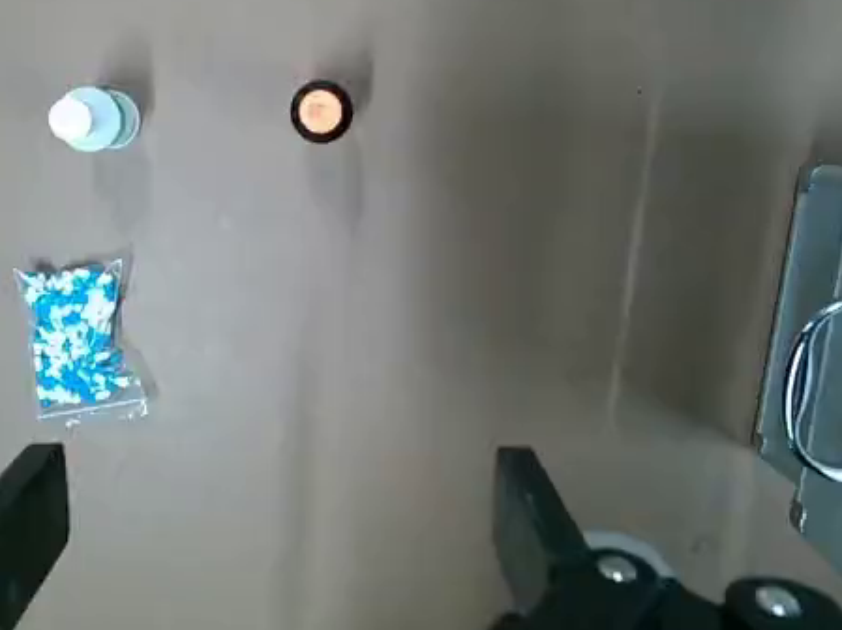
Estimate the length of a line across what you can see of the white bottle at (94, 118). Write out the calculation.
Physical span ≈ 4.5 cm
Edge pixels: (94, 87), (94, 150)
Span in pixels = 150 − 87 = 63 px
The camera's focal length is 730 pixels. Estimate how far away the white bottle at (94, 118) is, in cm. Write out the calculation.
Distance from the camera = focal length × physical span ÷ span in pixels = 730 × 4.5 ÷ 63 = 52.1 cm
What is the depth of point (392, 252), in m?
0.601
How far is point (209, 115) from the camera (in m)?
0.590
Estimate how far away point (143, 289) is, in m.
0.609
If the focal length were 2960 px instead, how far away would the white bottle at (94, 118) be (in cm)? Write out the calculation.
Distance from the camera = focal length × physical span ÷ span in pixels = 2960 × 4.5 ÷ 63 = 211.4 cm
